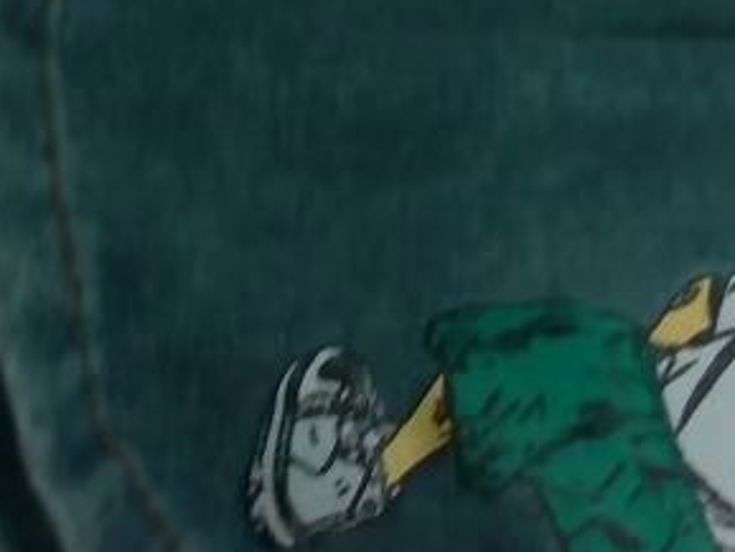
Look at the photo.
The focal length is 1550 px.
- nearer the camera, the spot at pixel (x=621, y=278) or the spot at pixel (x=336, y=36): The spot at pixel (x=336, y=36)
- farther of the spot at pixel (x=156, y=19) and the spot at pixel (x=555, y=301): The spot at pixel (x=555, y=301)
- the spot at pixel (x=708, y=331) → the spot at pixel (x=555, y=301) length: 4 cm
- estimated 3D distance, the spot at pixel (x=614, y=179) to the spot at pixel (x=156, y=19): 8 cm
